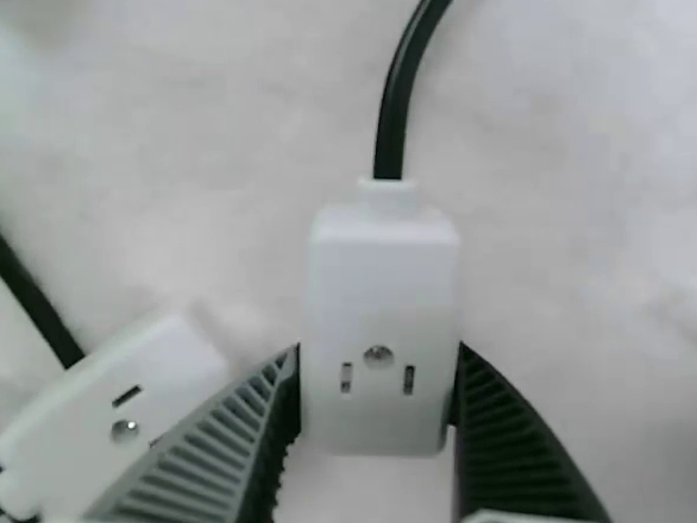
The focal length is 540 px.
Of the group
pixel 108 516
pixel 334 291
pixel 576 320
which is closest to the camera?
pixel 108 516

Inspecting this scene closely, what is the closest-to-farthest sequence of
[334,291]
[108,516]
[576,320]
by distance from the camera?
[108,516]
[334,291]
[576,320]

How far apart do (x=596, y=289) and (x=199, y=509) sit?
98 millimetres

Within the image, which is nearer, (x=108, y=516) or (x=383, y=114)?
(x=108, y=516)

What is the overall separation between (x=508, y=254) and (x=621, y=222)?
0.025m

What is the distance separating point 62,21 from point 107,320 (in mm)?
69

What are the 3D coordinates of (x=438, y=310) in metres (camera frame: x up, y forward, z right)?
(-0.010, 0.104, 0.017)

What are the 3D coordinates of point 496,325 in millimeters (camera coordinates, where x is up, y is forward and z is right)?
(-16, 132, 36)

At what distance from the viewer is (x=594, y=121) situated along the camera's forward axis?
113mm

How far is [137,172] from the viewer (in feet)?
0.400

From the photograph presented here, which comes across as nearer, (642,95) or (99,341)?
(642,95)

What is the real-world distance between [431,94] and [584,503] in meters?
0.080

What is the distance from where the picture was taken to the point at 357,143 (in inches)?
4.61

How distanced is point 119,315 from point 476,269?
9.0cm

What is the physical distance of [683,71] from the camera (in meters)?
0.109

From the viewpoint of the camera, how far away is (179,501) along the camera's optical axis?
3.27 inches

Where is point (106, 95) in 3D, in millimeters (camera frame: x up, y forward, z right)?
(36, 116, -52)

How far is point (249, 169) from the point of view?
120 mm

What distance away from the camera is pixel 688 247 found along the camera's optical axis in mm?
123

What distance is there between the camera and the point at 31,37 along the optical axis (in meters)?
0.112

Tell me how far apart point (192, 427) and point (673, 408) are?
4.71 inches

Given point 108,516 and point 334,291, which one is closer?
point 108,516

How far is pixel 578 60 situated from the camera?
109mm
